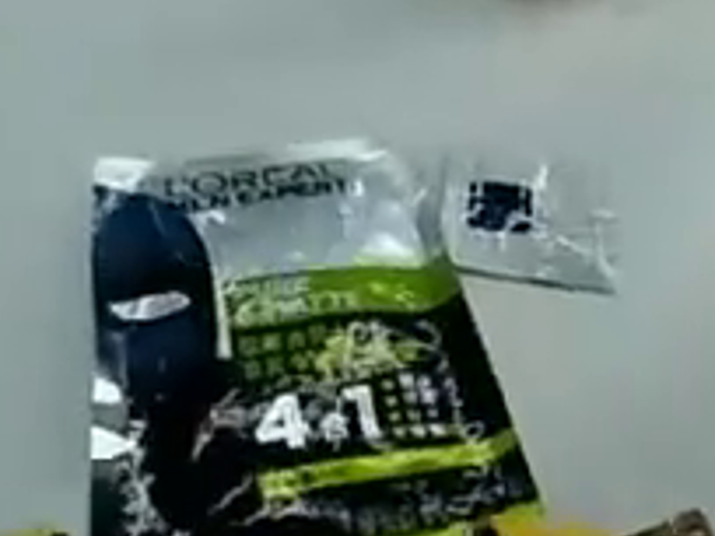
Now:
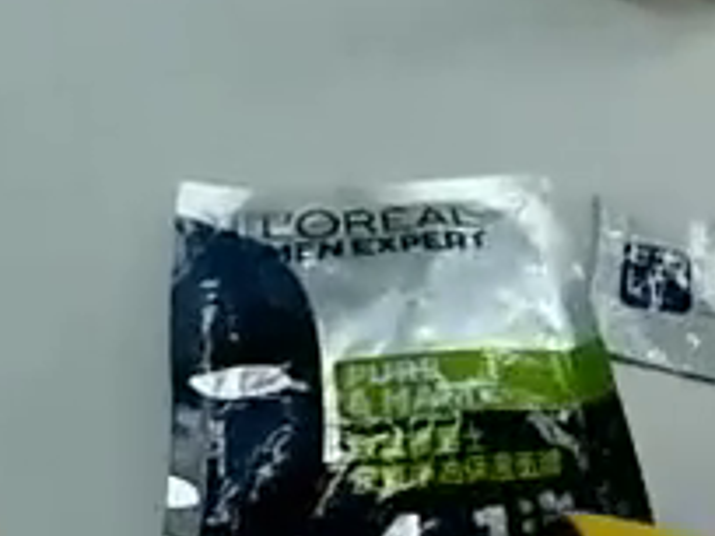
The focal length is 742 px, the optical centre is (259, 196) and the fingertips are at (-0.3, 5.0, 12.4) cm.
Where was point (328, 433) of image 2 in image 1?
[221, 338]
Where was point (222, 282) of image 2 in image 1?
[133, 232]
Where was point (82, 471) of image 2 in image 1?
[20, 403]
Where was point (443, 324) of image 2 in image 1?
[314, 250]
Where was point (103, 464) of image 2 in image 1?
[37, 389]
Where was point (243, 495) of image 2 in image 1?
[152, 395]
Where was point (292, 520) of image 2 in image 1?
[195, 409]
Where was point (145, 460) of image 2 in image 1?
[74, 375]
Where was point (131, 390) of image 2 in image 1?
[59, 325]
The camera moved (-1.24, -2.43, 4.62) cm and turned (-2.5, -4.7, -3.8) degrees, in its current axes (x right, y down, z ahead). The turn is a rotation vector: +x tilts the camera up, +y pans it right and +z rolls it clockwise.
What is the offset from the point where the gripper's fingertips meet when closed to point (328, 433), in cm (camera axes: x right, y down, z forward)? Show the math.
In image 1: (221, 338)
Lens distortion: small
Corrected for the turn = (221, 338) rotated by (2.5, 4.7, 3.8) degrees = (274, 304)
Shift in y = 304 - 433 = -129 px
Pixels from centre = 304 - 196 = 108 px
Depth = (focal length × move down - pixels from centre × move ahead) / shift = (742 × (-2.43) - 108 × 4.62) / (-129) = (-1803.06 - 498.96) / (-129) = -2302.02 / (-129) = 17.8 cm
Right of the camera ≈ 1.7 cm
Down from the camera ≈ 5.9 cm
Offset = (right, down, depth) - fingertips = (1.7, 5.9, 17.8) - (-0.3, 5.0, 12.4) = (2.0, 0.9, 5.4) cm
Between the fingers? no
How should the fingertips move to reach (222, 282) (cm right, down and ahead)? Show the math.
In image 1: (133, 232)
Lens distortion: small
Corrected for the turn = (133, 232) rotated by (2.5, 4.7, 3.8) degrees = (194, 193)
Shift in y = 193 - 282 = -89 px
Pixels from centre = 193 - 196 = -3 px
Depth = (focal length × move down - pixels from centre × move ahead) / shift = (742 × (-2.43) - (-3) × 4.62) / (-89) = (-1803.06 - (-13.86)) / (-89) = -1789.2 / (-89) = 20.1 cm
Right of the camera = (x - centre x) × depth / focal length = (222 - 259) × 20.1 / 742 = -1.0 cm
Down from the camera = (y - centre y) × depth / focal length = (282 - 196) × 20.1 / 742 = 2.3 cm
Offset = (right, down, depth) - fingertips = (-1.0, 2.3, 20.1) - (-0.3, 5.0, 12.4) = (-0.7, -2.7, 7.7) cm
Between the fingers? no
